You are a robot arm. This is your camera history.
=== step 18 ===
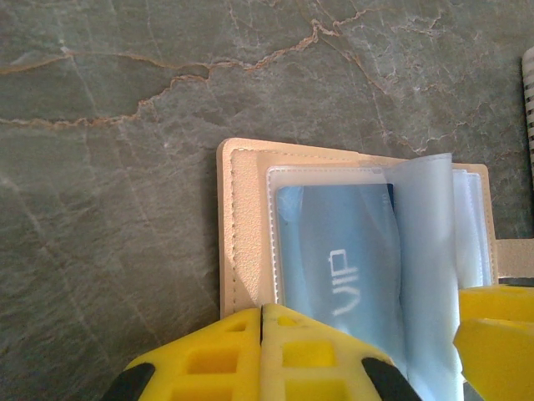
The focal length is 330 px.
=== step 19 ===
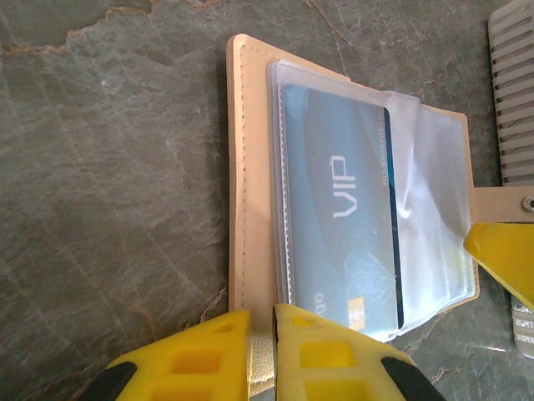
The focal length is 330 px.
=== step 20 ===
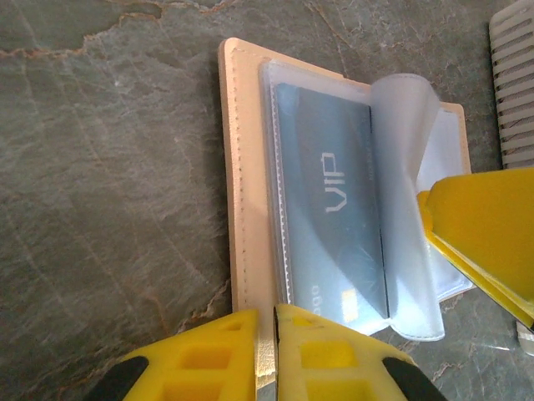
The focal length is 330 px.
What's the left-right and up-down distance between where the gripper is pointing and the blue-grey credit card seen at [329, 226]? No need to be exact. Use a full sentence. For a straight-on approach to the blue-grey credit card seen at [329, 226], shift the end effector 2 cm right and 2 cm up.
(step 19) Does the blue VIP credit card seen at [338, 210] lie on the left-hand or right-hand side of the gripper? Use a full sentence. The lateral correction needed for the blue VIP credit card seen at [338, 210] is to the right.
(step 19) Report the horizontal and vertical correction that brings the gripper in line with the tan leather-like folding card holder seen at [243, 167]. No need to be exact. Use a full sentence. Centering the claw on the tan leather-like folding card holder seen at [243, 167] means moving it 1 cm left and 4 cm up.
